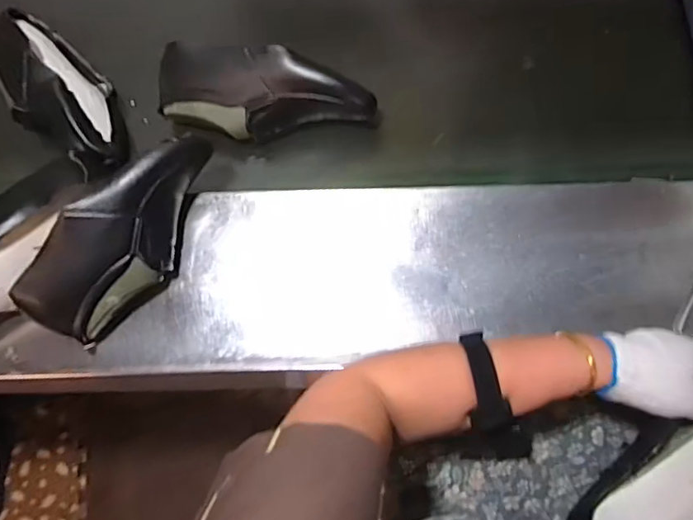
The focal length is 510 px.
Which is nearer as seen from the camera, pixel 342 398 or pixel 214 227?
pixel 342 398

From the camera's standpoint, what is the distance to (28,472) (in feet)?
4.520

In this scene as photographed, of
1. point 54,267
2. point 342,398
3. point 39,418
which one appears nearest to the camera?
point 342,398

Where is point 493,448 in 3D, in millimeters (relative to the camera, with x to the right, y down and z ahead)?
(153, 194, 508)

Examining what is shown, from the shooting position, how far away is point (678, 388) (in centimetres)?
38.5

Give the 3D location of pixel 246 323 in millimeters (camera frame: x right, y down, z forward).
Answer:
(-117, 77, 632)

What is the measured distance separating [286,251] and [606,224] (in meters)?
0.410

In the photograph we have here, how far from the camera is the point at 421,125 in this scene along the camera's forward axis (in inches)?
31.67

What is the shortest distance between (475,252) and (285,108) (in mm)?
313

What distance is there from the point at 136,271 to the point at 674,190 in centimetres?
66.4

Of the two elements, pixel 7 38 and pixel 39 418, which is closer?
pixel 7 38

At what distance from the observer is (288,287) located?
65.3cm

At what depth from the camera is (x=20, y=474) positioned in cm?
137.6

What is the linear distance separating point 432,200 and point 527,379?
11.73 inches

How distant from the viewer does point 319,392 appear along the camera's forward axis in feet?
1.285

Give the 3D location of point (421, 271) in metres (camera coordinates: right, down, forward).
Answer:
(0.097, 0.014, 0.629)

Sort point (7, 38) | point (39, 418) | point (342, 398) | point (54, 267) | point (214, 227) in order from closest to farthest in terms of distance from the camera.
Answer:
point (342, 398) → point (54, 267) → point (214, 227) → point (7, 38) → point (39, 418)

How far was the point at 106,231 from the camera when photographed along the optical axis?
580mm

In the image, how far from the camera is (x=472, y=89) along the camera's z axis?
77.6cm

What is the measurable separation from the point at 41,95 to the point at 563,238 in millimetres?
685

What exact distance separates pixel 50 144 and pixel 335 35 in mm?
436

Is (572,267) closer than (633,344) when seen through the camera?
No

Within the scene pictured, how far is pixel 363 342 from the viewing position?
620mm
